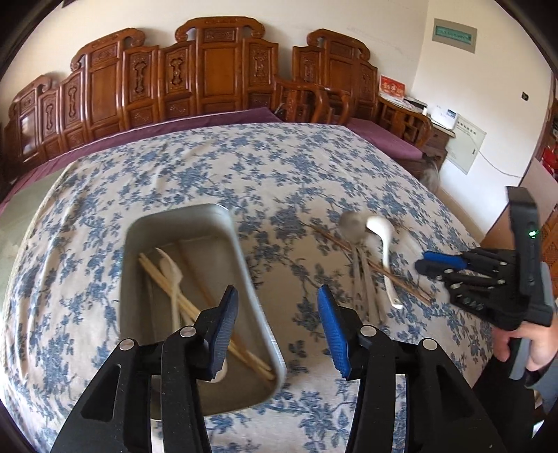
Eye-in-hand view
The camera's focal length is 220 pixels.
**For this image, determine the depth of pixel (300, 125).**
64.3 cm

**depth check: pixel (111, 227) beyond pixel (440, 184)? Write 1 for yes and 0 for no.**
0

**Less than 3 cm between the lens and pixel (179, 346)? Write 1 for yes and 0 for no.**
0

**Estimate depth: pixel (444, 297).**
24.1 cm

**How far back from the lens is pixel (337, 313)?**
9.0 cm

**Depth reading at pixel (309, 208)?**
34.0 cm

